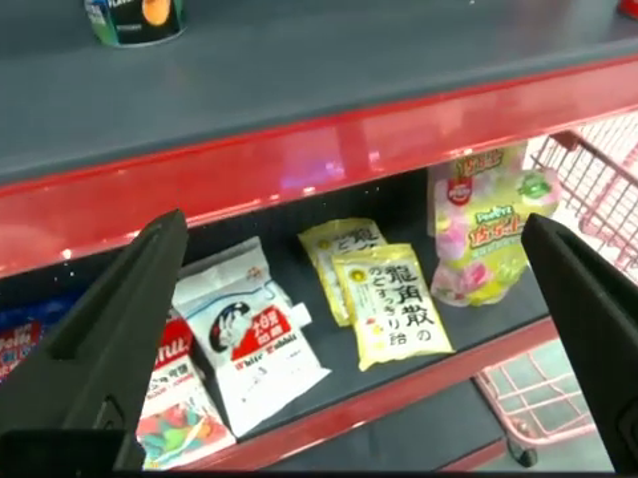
depth to the spot at pixel (118, 57) (inches): 11.4
the spot at pixel (168, 359) depth estimate (inches): 20.7
foreground pick, the spot at pixel (212, 373) vs the spot at pixel (332, 259): spot at pixel (212, 373)
distance from camera to the spot at pixel (380, 422) (inches): 35.3
the spot at pixel (215, 410) / the spot at pixel (118, 57) distance (inches): 15.6
sensor-to-spot at pixel (309, 361) distance (inches): 21.9
